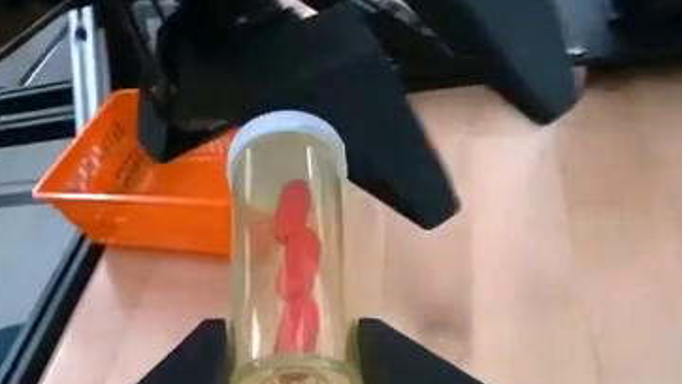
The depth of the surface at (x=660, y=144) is 36.1 centimeters.
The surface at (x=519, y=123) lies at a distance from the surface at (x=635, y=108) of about 6.2 centimeters.
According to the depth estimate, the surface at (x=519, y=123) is 39.7 centimeters from the camera.
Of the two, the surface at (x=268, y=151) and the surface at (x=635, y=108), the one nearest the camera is the surface at (x=268, y=151).
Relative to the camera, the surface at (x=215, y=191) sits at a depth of 39.8 centimeters.
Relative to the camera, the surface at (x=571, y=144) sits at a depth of 37.5 centimeters.
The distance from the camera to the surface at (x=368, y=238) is 34.9 centimeters.
